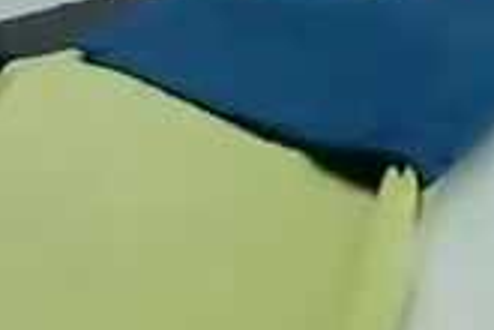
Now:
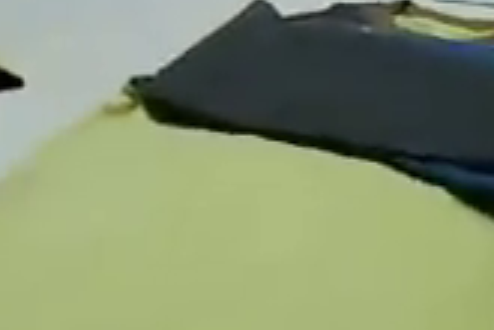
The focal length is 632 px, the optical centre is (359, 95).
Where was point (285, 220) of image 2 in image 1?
[136, 196]
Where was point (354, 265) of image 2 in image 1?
[201, 243]
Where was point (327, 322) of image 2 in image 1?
[167, 312]
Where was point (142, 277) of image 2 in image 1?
out of view
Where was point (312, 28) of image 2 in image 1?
out of view
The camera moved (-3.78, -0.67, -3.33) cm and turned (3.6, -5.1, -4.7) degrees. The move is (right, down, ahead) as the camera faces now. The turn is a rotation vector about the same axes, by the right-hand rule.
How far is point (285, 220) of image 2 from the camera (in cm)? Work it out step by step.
Same point in image 1: (136, 196)
Lens distortion: too large to triangulate
Estimated depth ≈ 27.3 cm
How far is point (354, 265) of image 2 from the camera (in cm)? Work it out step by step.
Same point in image 1: (201, 243)
Lens distortion: too large to triangulate
Estimated depth ≈ 23.9 cm
